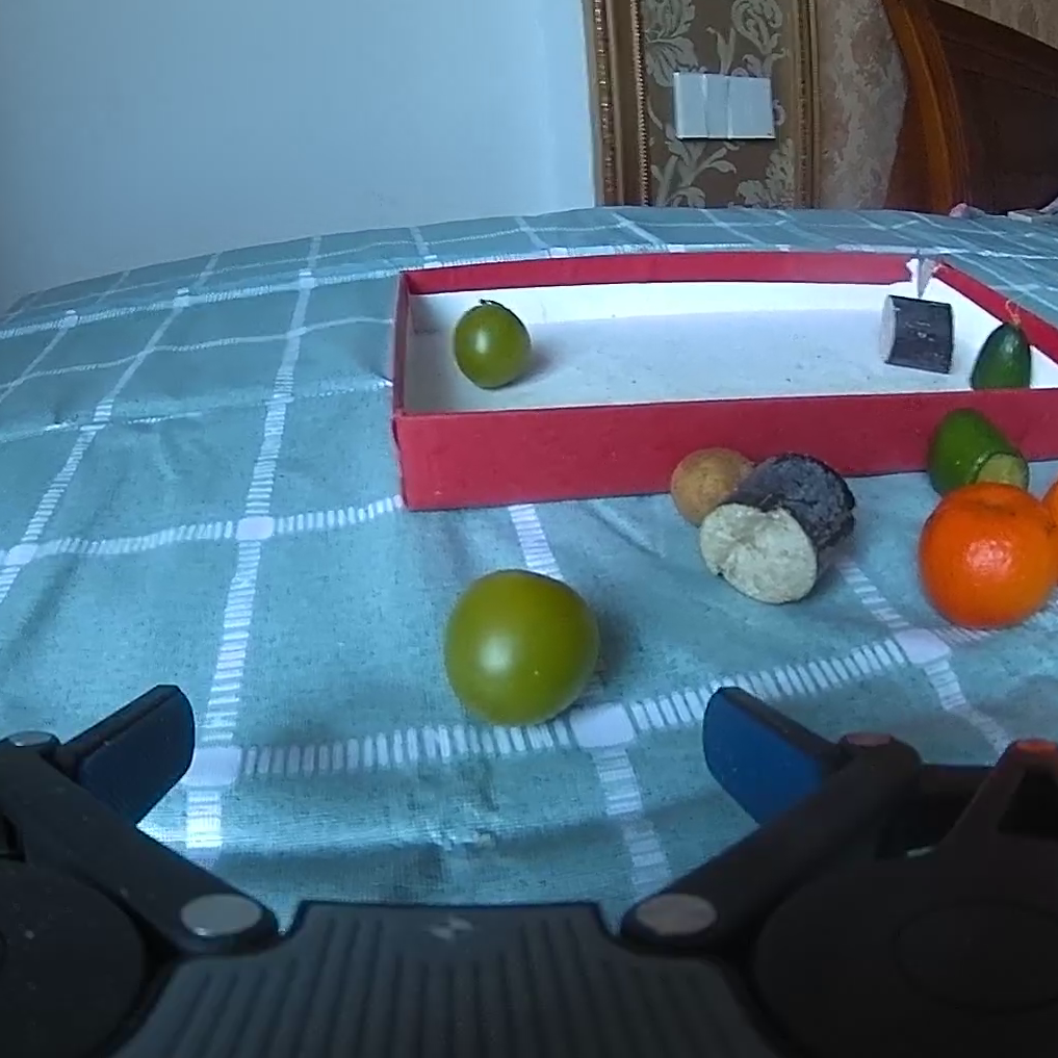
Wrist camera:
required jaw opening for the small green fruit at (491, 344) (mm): 36
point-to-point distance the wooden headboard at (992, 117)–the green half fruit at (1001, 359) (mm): 1219
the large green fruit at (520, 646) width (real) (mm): 34
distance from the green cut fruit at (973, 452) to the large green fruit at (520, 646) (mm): 171
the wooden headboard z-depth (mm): 1017
